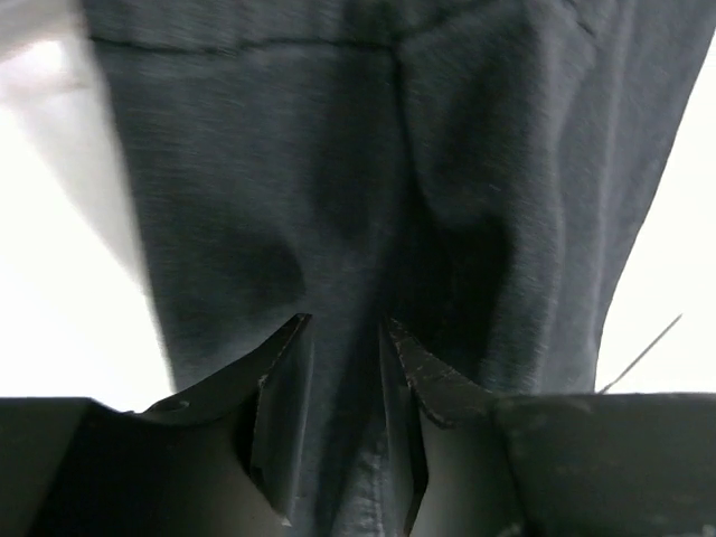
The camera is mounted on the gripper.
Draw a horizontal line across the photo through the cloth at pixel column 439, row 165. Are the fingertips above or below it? below
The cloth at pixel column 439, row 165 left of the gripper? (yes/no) no
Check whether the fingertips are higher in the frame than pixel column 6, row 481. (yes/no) yes
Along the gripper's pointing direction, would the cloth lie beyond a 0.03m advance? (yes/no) yes
